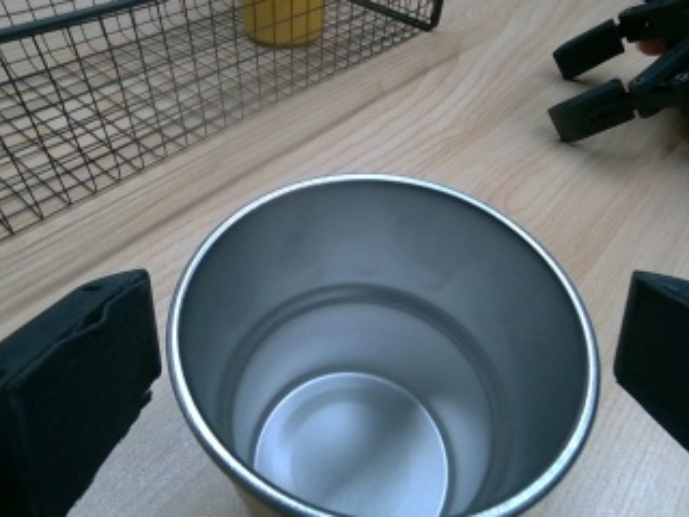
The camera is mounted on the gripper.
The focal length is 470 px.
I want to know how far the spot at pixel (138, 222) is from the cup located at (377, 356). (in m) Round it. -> 0.13 metres or so.
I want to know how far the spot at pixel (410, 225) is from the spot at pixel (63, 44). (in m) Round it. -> 0.33 metres or so.
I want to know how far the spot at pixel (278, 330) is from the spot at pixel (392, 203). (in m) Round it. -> 0.05 metres or so.
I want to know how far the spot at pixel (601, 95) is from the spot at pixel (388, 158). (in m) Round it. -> 0.12 metres or so.
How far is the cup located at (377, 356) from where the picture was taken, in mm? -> Looks like 157 millimetres.
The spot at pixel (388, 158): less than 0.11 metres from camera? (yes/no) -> no
